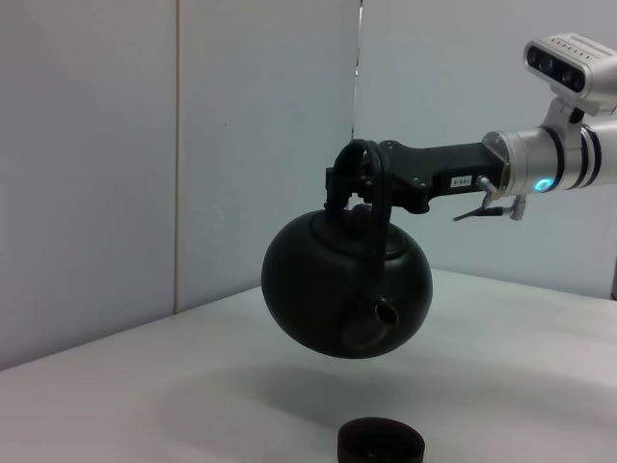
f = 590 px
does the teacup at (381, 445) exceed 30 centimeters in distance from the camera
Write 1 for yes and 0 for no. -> 1
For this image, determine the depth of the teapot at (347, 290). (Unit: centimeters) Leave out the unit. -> 37.5
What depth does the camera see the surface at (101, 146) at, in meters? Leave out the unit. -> 0.545
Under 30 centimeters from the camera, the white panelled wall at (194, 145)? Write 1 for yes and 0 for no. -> 0
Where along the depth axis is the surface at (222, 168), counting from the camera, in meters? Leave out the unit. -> 0.688
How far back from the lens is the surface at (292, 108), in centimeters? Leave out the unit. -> 79.1
